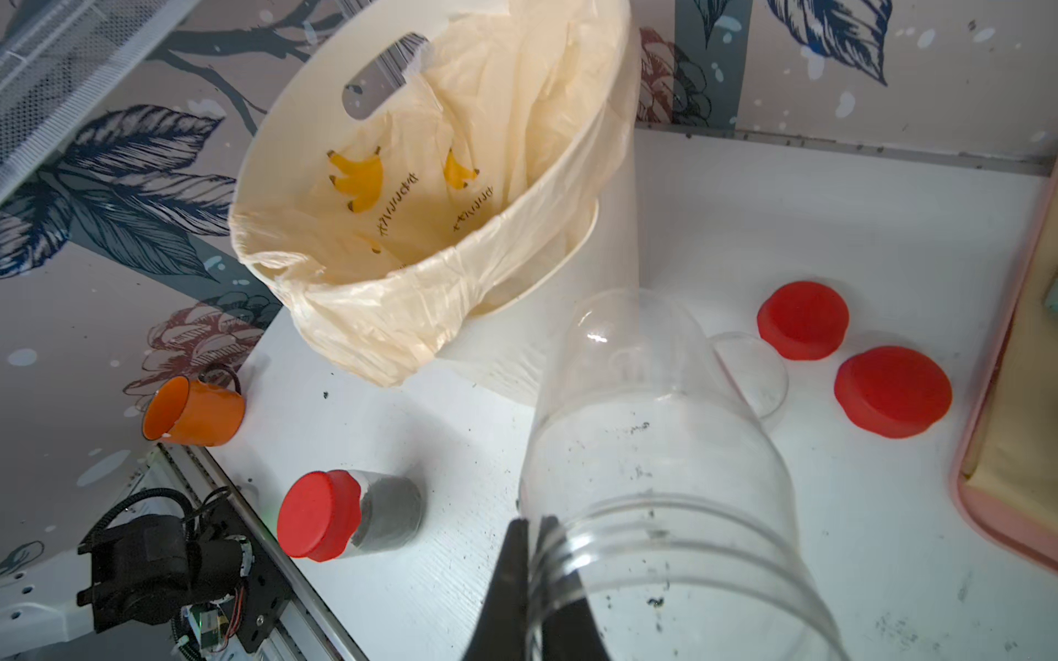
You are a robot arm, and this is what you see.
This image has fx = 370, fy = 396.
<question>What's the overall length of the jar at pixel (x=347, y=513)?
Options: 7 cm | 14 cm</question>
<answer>14 cm</answer>
